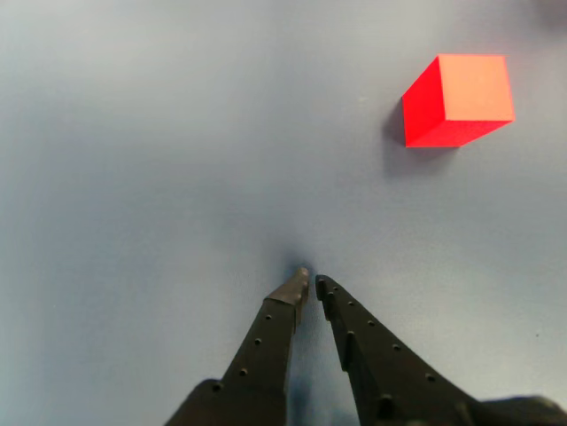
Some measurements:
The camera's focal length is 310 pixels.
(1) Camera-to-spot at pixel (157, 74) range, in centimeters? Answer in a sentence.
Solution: The spot at pixel (157, 74) sits 16.9 cm from the camera.
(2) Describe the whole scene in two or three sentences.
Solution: A bright red-orange block sits toward the upper right on a smooth blue-grey surface, casting a soft shadow. Two dark gripper fingers reach in from the bottom, with their tips close together. The rest of the surface is mostly empty.
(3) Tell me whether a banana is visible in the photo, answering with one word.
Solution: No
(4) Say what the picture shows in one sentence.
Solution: The picture shows a dark two-fingered gripper over a blue-grey surface with a single red-orange block on it.
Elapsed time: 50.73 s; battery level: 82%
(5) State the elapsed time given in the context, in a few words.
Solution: 50.73 s
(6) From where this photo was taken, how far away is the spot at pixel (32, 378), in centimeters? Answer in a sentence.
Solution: In camera coordinates, the spot at pixel (32, 378) has a depth of 15.3 cm.
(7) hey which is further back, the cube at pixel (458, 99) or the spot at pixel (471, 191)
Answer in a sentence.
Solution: Out of the cube at pixel (458, 99) and the spot at pixel (471, 191), the one further from the camera is the spot at pixel (471, 191).
